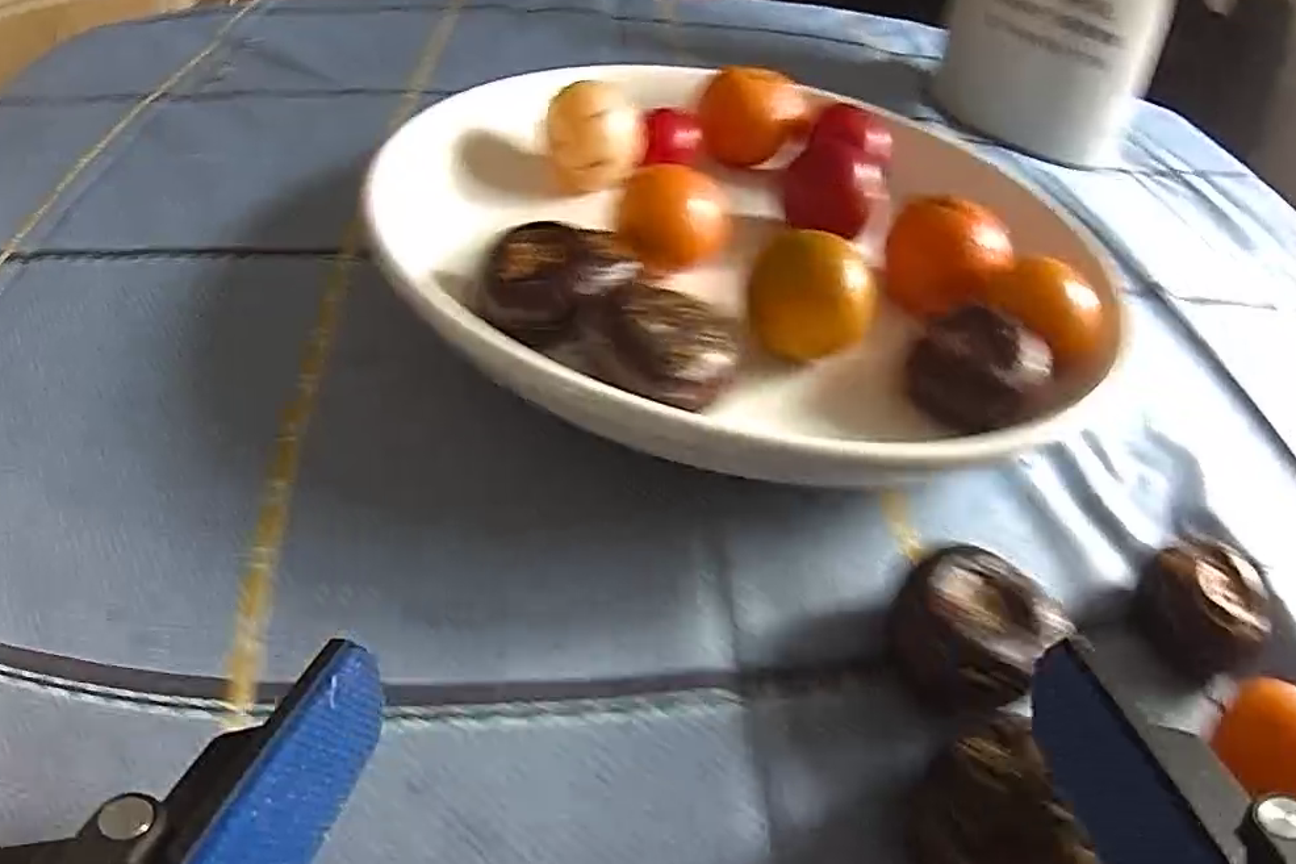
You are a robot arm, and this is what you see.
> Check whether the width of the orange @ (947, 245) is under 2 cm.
No
